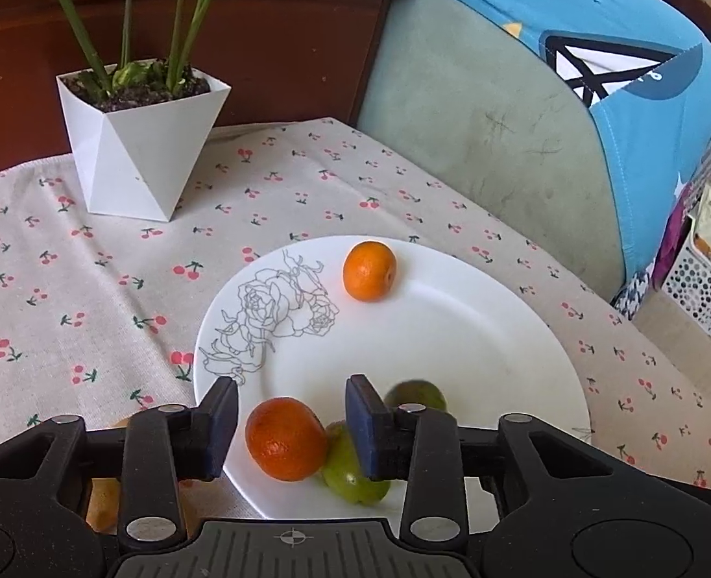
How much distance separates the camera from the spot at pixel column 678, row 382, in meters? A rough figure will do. 0.30
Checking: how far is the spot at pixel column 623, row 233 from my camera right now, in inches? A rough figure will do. 14
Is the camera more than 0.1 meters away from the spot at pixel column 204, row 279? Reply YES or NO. YES.
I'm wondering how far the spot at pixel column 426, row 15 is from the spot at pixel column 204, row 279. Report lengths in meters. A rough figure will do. 0.34
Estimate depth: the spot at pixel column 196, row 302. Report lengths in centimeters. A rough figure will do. 25
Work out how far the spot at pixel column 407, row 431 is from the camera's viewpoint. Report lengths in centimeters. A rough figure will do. 11
